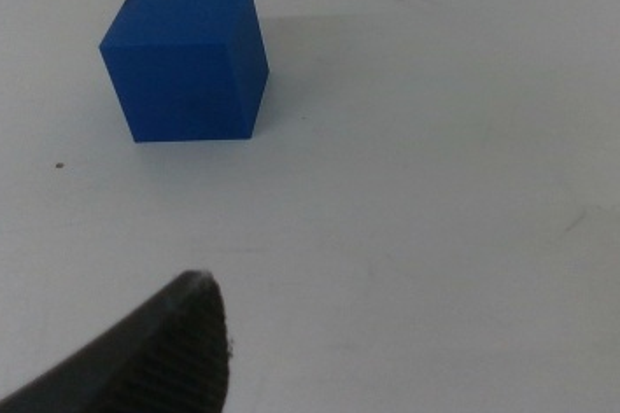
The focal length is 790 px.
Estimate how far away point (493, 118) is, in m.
0.35
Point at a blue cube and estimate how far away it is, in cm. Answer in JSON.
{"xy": [181, 44], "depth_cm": 31.4}
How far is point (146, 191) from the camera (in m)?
0.33
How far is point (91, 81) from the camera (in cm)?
38.6
